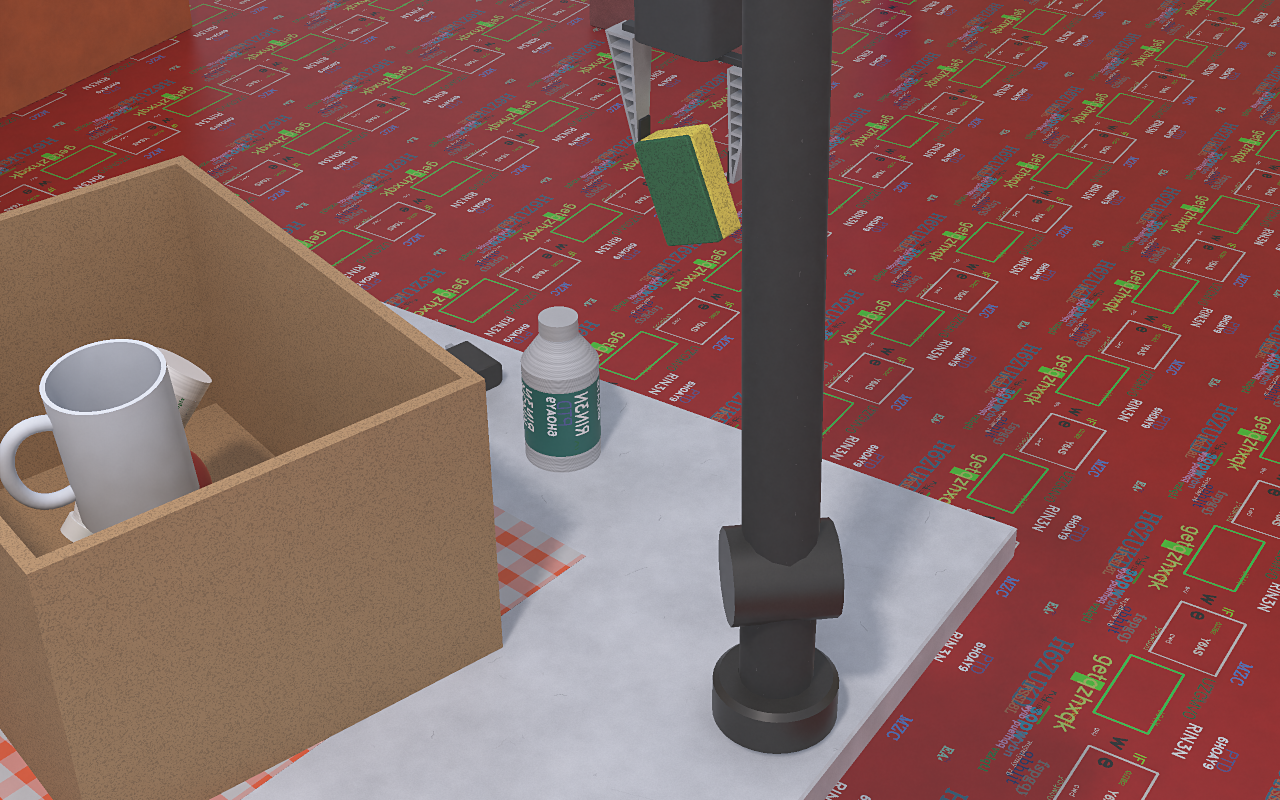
The depth of the sponge at (687,185) is 1.4 meters.
The mug at (108,444) is at a depth of 1.1 meters.
From the viewpoint of this photo, the bottle at (561,395) is 1.4 meters away.
Measured in 3D, the distance from the mug at (108,444) to point (218,199) is 0.3 meters.
In the real scene, point (110,358) and the bottle at (561,395) are separated by 0.4 meters, point to point.
The image puts point (110,358) at a depth of 1.2 meters.
The distance from the camera to point (515,476) is 1.5 meters.
